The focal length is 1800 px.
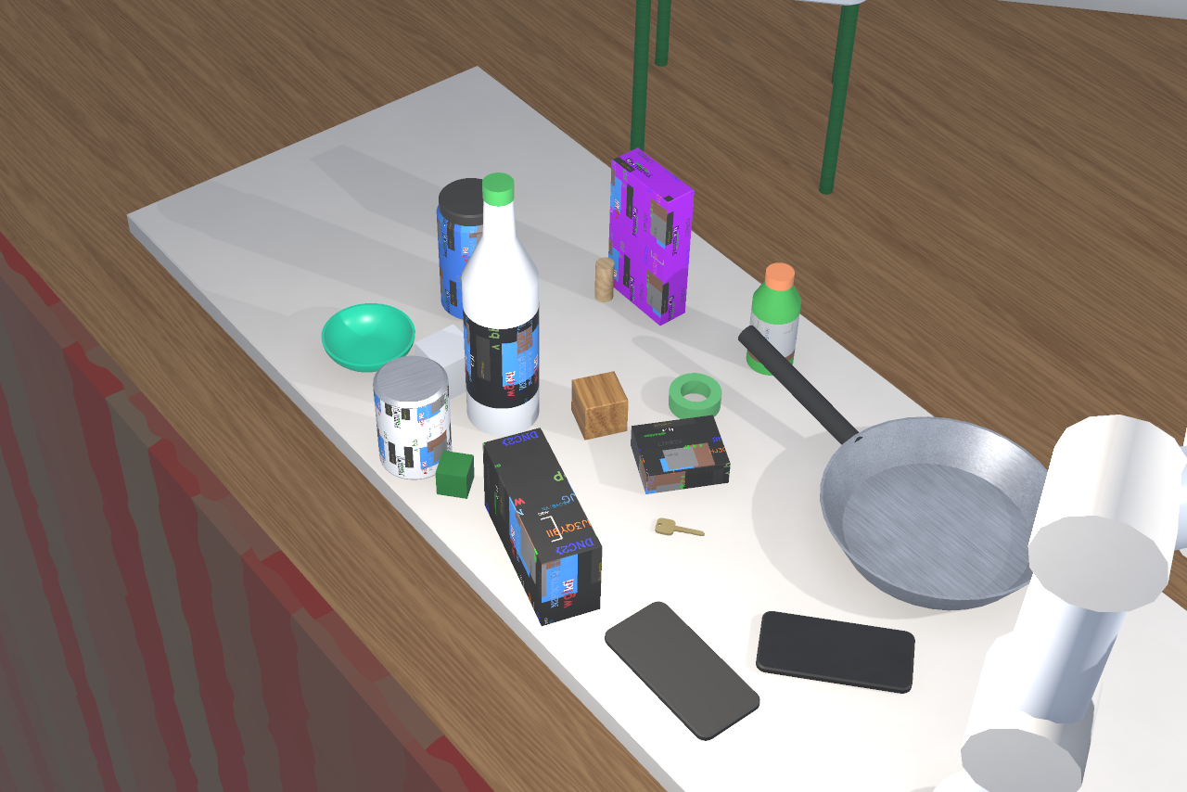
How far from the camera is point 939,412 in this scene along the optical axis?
3117mm

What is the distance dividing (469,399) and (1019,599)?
1.919ft

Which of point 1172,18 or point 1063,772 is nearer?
point 1063,772

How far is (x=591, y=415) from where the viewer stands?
1837 millimetres

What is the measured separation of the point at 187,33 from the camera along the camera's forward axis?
390.8 centimetres

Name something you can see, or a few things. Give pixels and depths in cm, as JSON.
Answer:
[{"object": "cylinder", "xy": [604, 279], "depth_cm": 199.2}, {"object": "phone", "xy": [682, 670], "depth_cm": 164.2}]

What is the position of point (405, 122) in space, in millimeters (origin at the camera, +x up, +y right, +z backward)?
(342, -235, -2251)

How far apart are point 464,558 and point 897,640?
0.421m

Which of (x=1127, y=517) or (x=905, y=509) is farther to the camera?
(x=905, y=509)

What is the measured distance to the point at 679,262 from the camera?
1.942 meters

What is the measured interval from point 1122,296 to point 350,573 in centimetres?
153.5

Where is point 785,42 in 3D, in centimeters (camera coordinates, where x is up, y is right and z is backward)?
(77.5, 42.1, -393.1)

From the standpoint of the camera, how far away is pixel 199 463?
104.5 cm

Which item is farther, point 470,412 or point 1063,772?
point 470,412

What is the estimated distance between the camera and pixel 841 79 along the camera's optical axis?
3.357 m

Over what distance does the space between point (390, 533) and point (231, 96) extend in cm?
127.4

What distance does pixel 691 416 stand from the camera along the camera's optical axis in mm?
1878

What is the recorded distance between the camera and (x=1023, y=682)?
1.325 metres
